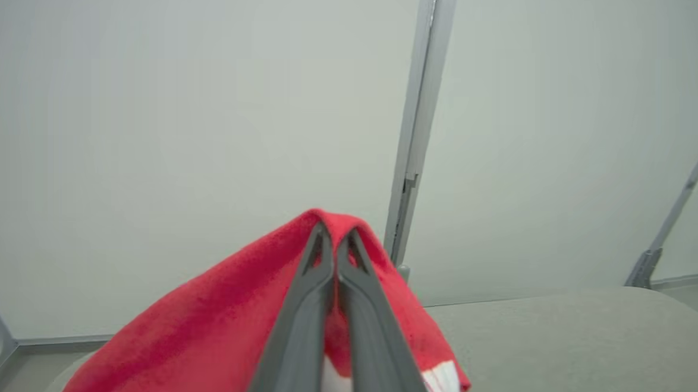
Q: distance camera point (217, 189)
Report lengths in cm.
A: roughly 60.5 centimeters
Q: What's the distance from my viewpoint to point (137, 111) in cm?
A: roughly 51.7 centimeters
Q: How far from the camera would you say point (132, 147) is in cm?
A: roughly 53.6 centimeters
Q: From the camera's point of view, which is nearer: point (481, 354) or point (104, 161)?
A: point (481, 354)
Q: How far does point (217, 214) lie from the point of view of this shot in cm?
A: roughly 62.4 centimeters
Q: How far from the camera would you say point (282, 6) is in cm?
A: roughly 49.1 centimeters
